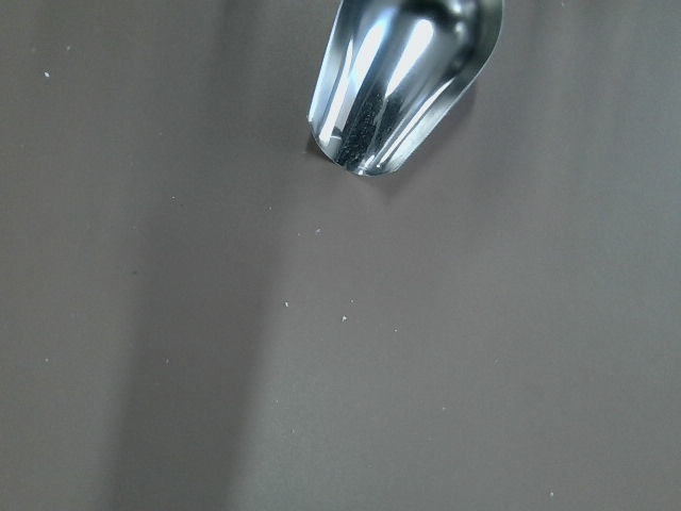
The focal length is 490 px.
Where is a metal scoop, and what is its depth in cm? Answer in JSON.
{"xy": [402, 59], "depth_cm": 31.5}
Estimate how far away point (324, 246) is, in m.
0.339
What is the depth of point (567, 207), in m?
0.340
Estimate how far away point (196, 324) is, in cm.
33.9
